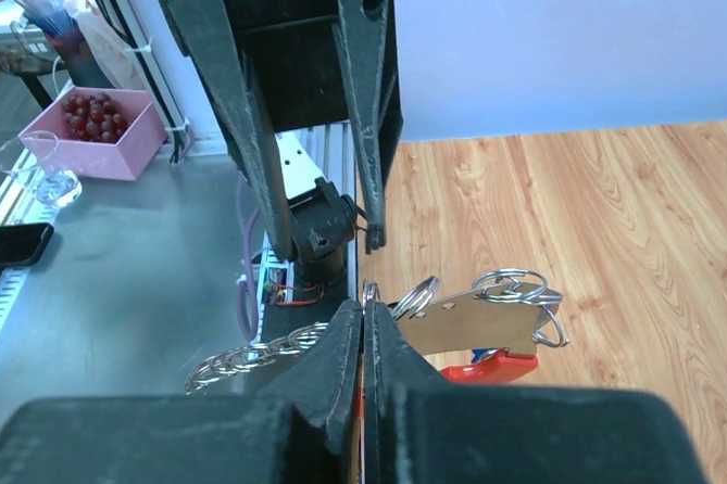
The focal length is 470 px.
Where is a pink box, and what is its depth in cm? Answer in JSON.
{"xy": [97, 160], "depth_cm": 72.3}
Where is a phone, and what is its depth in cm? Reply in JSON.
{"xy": [7, 246], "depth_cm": 66.9}
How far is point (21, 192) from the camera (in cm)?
75.6
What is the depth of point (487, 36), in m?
0.680
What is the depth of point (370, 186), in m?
0.162
